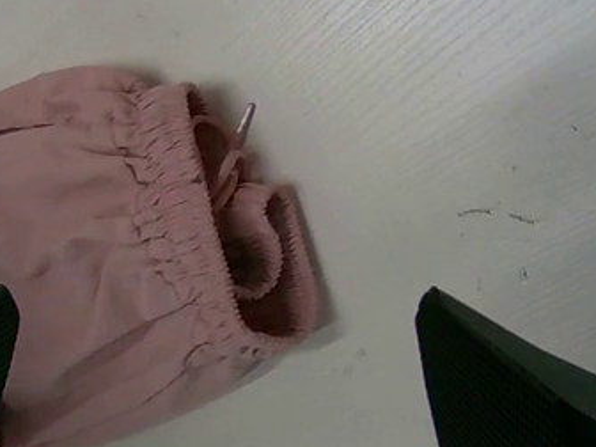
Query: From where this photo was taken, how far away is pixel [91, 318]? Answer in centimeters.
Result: That's 41.7 centimeters.
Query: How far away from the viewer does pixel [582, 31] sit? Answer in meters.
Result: The depth is 0.298 meters.
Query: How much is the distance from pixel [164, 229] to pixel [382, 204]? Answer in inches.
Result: Approximately 4.6 inches.
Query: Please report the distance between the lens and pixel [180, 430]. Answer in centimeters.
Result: Pixel [180, 430] sits about 46.2 centimeters away.
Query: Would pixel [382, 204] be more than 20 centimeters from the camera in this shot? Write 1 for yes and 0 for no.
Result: 1
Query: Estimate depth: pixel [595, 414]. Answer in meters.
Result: The camera is 0.084 meters from pixel [595, 414].
